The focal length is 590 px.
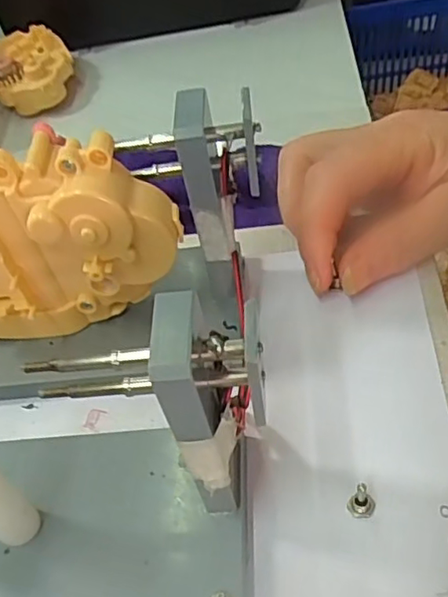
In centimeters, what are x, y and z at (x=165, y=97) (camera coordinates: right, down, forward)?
(-4.9, -16.5, 54.7)

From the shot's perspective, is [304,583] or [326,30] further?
[326,30]

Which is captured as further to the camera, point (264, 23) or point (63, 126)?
point (264, 23)

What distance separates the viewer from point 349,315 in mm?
245

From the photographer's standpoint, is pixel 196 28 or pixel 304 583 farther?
pixel 196 28

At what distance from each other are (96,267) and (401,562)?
0.142m

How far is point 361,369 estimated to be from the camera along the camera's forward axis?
8.88 inches

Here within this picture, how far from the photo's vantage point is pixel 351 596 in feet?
0.535

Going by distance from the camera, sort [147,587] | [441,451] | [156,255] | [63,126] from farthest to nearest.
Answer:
[63,126]
[156,255]
[441,451]
[147,587]

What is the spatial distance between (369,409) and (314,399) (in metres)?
0.021

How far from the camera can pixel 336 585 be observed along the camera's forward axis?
0.166 m

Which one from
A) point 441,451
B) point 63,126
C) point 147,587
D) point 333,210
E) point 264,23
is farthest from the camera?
point 264,23

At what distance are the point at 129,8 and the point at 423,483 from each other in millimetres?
532

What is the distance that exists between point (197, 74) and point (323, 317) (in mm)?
376

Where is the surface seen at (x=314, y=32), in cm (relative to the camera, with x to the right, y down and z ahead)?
(8.3, -23.1, 58.0)

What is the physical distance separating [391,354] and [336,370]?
0.075ft

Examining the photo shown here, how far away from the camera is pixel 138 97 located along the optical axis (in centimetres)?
54.9

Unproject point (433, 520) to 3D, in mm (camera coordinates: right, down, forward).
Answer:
(68, 72, 177)

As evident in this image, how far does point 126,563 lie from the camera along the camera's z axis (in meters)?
0.173

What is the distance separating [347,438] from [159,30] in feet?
1.670

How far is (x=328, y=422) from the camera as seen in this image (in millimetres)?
210

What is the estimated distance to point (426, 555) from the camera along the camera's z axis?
169 mm

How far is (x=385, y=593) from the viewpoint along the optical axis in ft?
0.533
